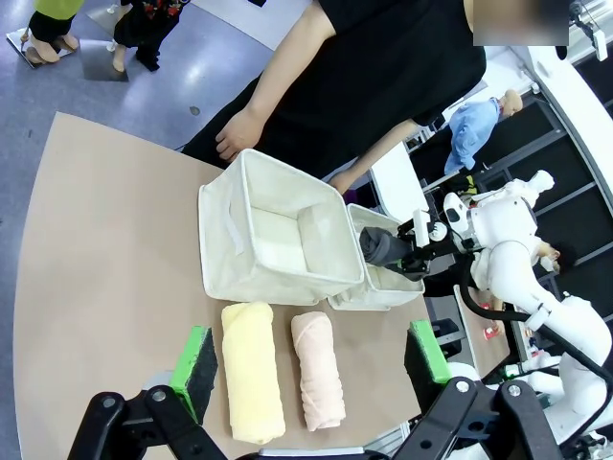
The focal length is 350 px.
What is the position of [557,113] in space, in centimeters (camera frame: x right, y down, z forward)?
(353.1, -170.3, 373.2)

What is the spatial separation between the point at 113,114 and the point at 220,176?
131.6cm

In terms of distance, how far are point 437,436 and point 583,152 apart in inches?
198.76

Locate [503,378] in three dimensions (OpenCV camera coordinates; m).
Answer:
(1.350, 0.970, 1.962)

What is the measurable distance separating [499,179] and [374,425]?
185.28 inches

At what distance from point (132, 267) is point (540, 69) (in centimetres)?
545.9

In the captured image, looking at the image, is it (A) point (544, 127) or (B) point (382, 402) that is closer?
(B) point (382, 402)

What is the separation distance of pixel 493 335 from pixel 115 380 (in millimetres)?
2418

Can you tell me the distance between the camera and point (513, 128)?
14.038ft

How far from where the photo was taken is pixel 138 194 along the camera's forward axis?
1.702ft

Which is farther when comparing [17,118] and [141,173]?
[17,118]

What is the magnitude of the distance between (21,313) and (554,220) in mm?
4994

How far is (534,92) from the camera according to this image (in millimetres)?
4008

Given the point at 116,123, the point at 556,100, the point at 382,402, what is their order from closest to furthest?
1. the point at 382,402
2. the point at 116,123
3. the point at 556,100

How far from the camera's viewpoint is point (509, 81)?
4.076 metres

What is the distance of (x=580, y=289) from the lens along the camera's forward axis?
334.6cm

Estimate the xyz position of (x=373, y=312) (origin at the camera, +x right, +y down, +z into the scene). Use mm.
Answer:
(181, 206, 898)

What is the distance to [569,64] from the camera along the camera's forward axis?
3.424 m

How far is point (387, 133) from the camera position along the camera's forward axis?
2.713 ft

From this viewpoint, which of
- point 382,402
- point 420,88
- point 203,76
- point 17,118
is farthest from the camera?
point 203,76

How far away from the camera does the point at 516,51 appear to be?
3.837m

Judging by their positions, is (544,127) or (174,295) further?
(544,127)

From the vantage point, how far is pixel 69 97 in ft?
4.319
